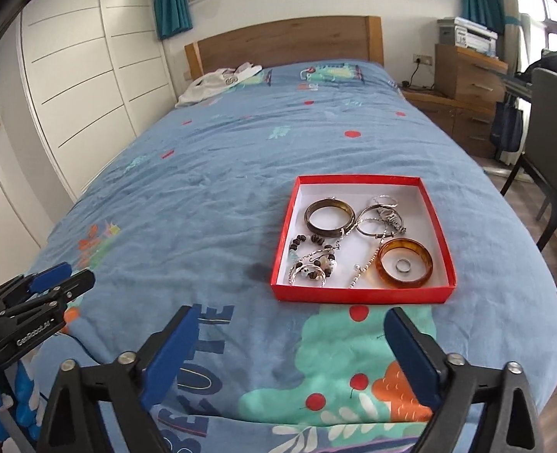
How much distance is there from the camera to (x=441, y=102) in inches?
46.92

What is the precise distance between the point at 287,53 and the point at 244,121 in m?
1.225

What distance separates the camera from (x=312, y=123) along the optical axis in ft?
2.198

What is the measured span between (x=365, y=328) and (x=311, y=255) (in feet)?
0.395

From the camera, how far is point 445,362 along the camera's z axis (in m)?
0.055

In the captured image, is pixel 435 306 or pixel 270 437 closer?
pixel 270 437

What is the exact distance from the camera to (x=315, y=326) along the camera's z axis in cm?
23.3

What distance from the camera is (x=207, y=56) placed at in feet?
5.179

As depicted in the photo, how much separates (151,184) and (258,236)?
0.387 meters

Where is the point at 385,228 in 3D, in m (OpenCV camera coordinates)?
(0.152, 0.001, 0.314)

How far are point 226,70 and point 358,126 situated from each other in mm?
1275

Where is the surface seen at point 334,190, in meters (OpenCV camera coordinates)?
(0.093, -0.060, 0.386)

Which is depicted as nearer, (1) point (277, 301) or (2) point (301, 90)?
(1) point (277, 301)

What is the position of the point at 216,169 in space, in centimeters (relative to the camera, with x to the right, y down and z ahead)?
(-14.2, -13.0, 52.0)

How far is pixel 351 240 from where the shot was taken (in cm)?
31.4

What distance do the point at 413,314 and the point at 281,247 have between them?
174 millimetres

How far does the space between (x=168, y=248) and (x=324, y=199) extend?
268mm

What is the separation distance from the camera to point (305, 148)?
536mm

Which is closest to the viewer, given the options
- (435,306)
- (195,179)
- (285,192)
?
(435,306)

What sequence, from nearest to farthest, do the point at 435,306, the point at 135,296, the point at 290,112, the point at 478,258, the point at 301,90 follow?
the point at 435,306 → the point at 478,258 → the point at 135,296 → the point at 290,112 → the point at 301,90

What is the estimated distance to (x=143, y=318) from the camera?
0.916 ft

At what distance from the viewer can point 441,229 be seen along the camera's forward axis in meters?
0.246
